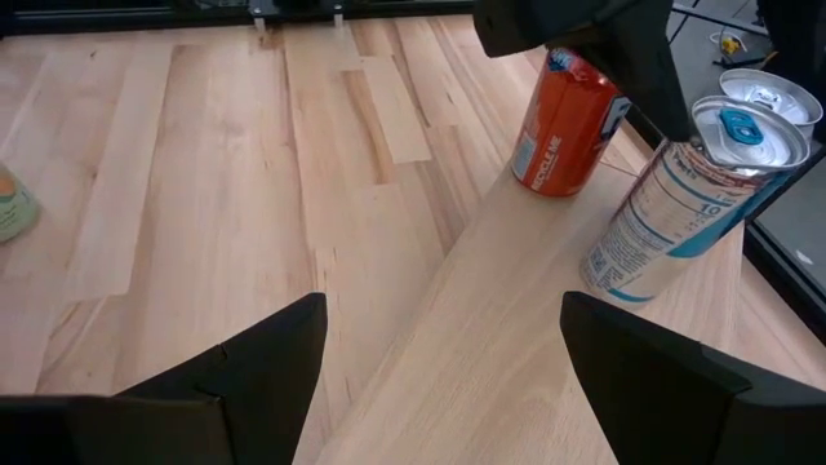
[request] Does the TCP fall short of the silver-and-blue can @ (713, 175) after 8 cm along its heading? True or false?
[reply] true
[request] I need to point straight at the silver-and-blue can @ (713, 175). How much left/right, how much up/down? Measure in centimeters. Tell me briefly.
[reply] Go 13.4 cm right and 1.3 cm up.
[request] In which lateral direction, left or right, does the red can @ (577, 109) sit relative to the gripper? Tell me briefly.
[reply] Right!
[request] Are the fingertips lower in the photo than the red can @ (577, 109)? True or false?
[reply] True.
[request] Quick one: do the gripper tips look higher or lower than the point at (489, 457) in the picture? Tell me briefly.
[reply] In the picture, the gripper tips appear higher than the point at (489, 457).
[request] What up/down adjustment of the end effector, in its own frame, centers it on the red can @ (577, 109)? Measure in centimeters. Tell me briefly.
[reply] Just 3.7 cm up.
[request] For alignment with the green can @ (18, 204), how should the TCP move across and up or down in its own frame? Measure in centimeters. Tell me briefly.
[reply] Move the gripper 32.7 cm left and 3.8 cm down.
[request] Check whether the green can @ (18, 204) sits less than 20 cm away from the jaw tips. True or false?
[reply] false
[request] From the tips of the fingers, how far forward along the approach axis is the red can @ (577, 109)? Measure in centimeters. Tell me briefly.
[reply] 19.2 cm in the pointing direction.
